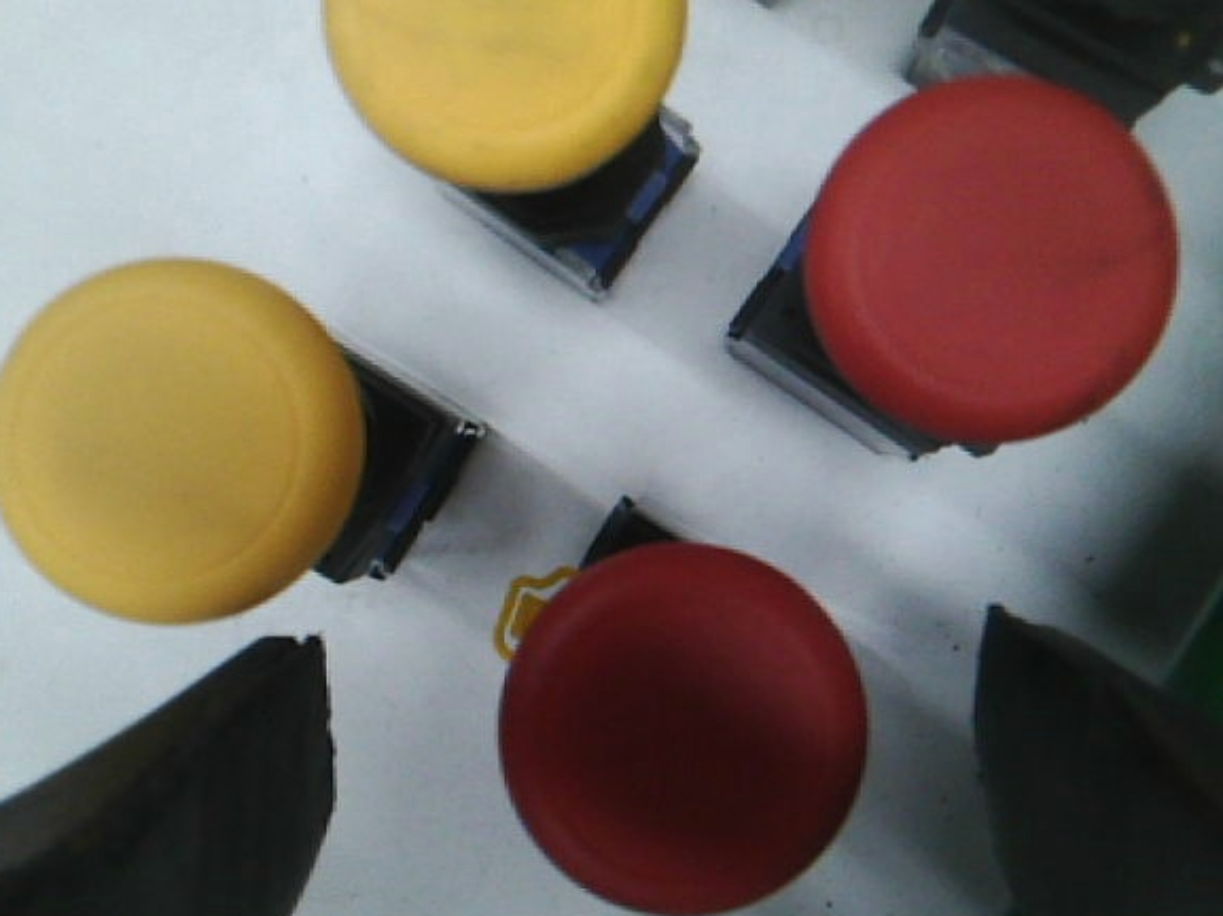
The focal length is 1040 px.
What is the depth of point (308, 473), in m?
0.106
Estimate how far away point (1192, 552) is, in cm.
18.2
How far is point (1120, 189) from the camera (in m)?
0.106
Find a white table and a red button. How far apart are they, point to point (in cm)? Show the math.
White table: at (119, 147), depth ≈ 18.2 cm
Red button: at (681, 728), depth ≈ 10.6 cm
Difference across the image ≈ 12.6 cm
Depth difference = 18.2 - 10.6 = 7.6 cm
Straight-line distance = √(difference across the image² + depth difference²) = √(12.6² + 7.6²) = 14.7 cm
